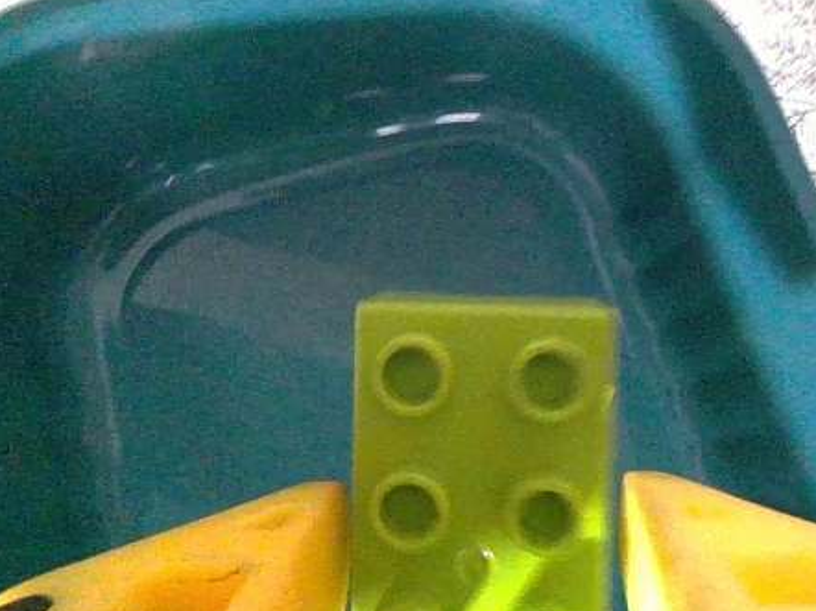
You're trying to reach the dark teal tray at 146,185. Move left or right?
left
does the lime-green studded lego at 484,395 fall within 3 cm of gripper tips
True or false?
True
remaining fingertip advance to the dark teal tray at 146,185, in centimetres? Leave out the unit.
8.8
